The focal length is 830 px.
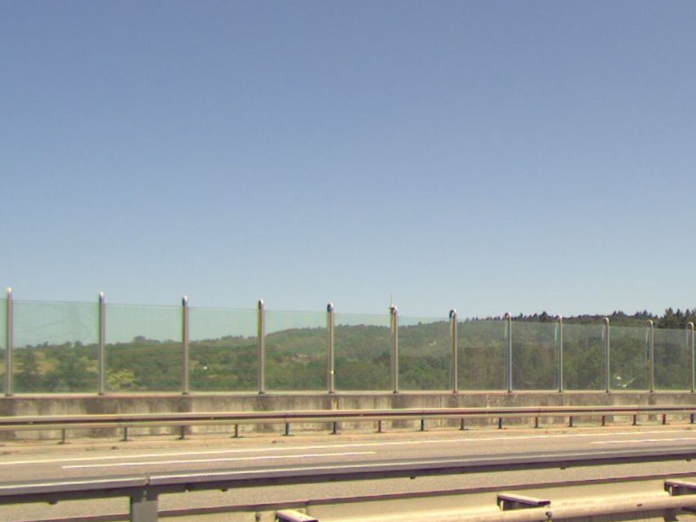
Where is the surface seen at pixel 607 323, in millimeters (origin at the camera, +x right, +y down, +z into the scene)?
(8998, 2029, 27924)

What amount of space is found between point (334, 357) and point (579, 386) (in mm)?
8788

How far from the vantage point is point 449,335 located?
2586cm

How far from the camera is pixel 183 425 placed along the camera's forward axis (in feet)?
74.5

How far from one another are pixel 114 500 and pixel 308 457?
5.52m

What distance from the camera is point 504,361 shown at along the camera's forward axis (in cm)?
2660

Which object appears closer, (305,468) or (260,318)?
(305,468)

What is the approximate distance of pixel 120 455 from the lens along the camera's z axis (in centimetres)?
1673

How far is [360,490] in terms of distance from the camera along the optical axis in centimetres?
1043

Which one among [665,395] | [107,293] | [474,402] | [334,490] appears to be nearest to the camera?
[334,490]

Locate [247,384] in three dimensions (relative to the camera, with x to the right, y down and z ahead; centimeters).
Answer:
(-268, 329, 2359)

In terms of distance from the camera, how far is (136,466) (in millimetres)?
14251

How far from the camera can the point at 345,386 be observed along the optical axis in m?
24.4

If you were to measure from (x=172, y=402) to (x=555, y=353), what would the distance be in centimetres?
1243

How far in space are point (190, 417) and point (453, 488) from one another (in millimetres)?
12319

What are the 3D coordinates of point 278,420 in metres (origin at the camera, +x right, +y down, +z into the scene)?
(-1.88, 4.29, 23.64)

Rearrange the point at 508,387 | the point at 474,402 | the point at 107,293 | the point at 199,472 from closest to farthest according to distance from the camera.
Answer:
1. the point at 199,472
2. the point at 107,293
3. the point at 474,402
4. the point at 508,387

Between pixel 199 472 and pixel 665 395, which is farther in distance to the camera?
pixel 665 395

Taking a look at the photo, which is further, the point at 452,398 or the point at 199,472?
the point at 452,398

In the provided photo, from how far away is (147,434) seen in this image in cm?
2121

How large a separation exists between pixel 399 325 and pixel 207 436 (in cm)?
680

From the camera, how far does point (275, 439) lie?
813 inches

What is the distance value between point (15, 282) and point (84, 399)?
10.3 feet
